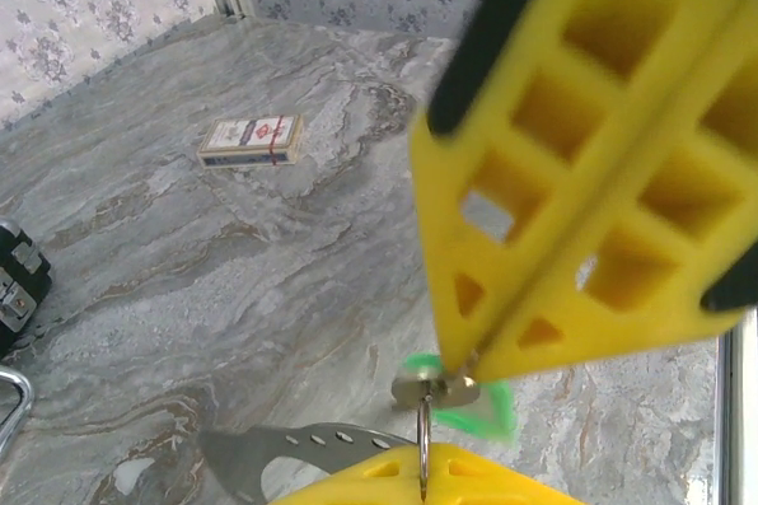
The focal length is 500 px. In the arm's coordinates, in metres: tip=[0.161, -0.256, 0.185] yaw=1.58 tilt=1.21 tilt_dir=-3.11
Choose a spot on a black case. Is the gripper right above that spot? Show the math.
Black case: at (27, 280)
Spot straight below the gripper: below the picture
Error right in the picture ≈ -0.282 m
Error up in the picture ≈ 0.200 m
Picture right, in the arm's axes = (cos(yaw), sin(yaw)) = (cos(1.58), sin(1.58)) = (-0.009, 1.000)
Picture up, in the arm's axes = (-sin(yaw), cos(yaw)) = (-1.000, -0.009)
Move = error right × picture right + error up × picture up = -0.282 × (-0.009, 1.000) + 0.200 × (-1.000, -0.009) = (-0.197, -0.284) m
Target = tip + move = (0.161, -0.256) + (-0.197, -0.284) = (-0.036, -0.540) m
Length of the move = √((-0.197)² + (-0.284)²) = 0.346 m
Lined up (within 0.02 m)? 0.346 ≥ 0.02, so no
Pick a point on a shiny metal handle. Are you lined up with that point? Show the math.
Shiny metal handle: at (9, 375)
Spot straight below the gripper: below the picture
Error right in the picture ≈ -0.259 m
Error up in the picture ≈ 0.127 m
Picture right, in the arm's axes = (cos(yaw), sin(yaw)) = (cos(1.58), sin(1.58)) = (-0.009, 1.000)
Picture up, in the arm's axes = (-sin(yaw), cos(yaw)) = (-1.000, -0.009)
Move = error right × picture right + error up × picture up = -0.259 × (-0.009, 1.000) + 0.127 × (-1.000, -0.009) = (-0.125, -0.260) m
Target = tip + move = (0.161, -0.256) + (-0.125, -0.260) = (0.036, -0.516) m
Length of the move = √((-0.125)² + (-0.260)²) = 0.288 m
Lined up (within 0.02 m)? 0.288 ≥ 0.02, so no
